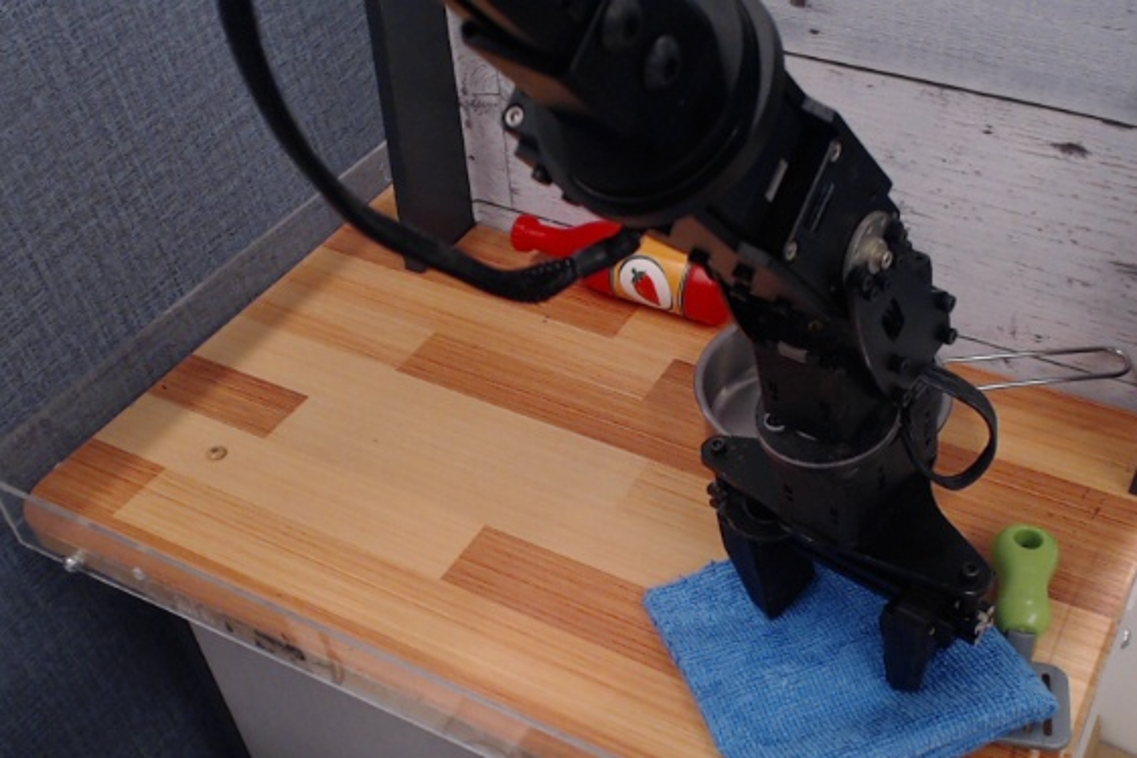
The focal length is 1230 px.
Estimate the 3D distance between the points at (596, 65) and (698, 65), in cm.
2.6
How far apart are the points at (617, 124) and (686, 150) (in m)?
0.015
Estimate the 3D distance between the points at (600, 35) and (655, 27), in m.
0.013
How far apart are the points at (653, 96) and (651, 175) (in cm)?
1.5
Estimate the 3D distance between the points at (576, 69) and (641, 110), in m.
0.019
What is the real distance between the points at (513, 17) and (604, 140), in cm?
3.5
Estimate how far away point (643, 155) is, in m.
0.214
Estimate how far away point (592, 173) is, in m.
0.219
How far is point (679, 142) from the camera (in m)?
0.211
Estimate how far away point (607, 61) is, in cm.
19.2
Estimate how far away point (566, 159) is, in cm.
22.2
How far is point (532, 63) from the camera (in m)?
0.192
